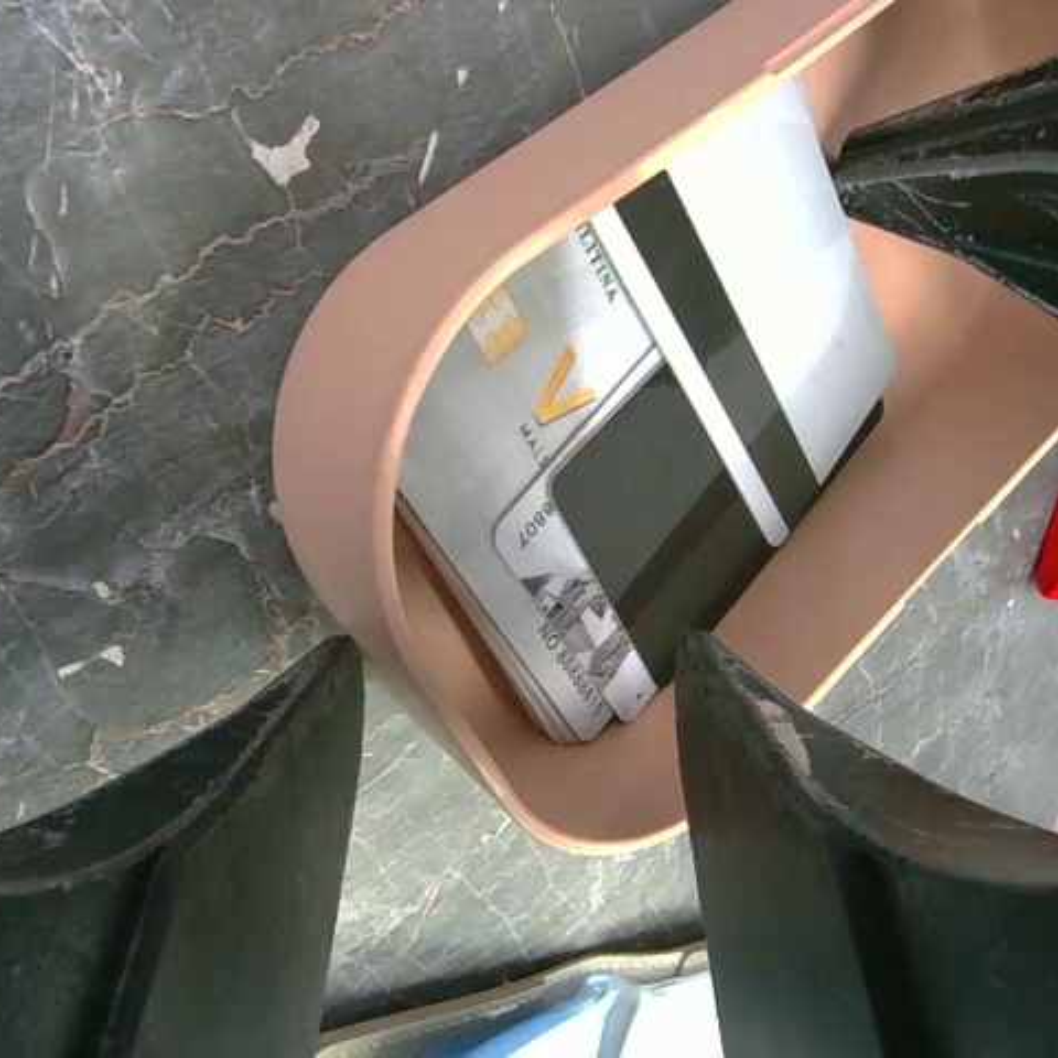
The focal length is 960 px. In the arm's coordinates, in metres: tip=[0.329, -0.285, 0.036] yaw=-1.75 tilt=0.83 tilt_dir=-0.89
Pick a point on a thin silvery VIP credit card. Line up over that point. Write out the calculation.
Thin silvery VIP credit card: pixel (646, 408)
Where the gripper would land: (497, 640)
Offset right in the image: about 0.031 m
Offset up in the image: about 0.034 m
Image right, in the arm's axes = (cos(yaw), sin(yaw)) = (cos(-1.75), sin(-1.75)) = (-0.178, -0.984)
Image up, in the arm's axes = (-sin(yaw), cos(yaw)) = (0.984, -0.178)
Move = offset right * image right + offset up * image up = 0.031 * (-0.178, -0.984) + 0.034 * (0.984, -0.178) = (0.028, -0.037) m
New position = tip + move = (0.329, -0.285) + (0.028, -0.037) = (0.357, -0.322) m
Length of the move = sqrt(0.028^2 + (-0.037)^2) = 0.046 m
Lined up already (within 0.02 m)? 0.046 >= 0.02, so no
